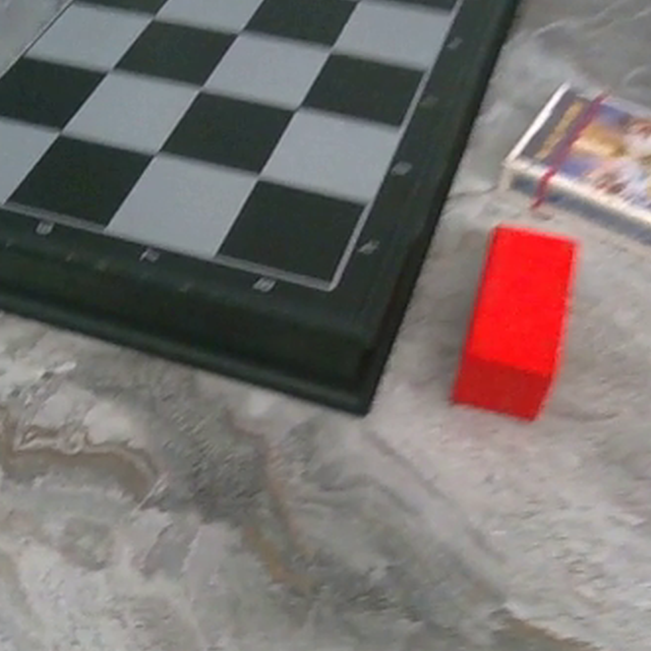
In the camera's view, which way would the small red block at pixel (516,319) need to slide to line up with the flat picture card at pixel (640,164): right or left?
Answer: right
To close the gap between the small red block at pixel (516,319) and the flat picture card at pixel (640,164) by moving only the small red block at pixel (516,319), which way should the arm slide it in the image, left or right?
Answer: right
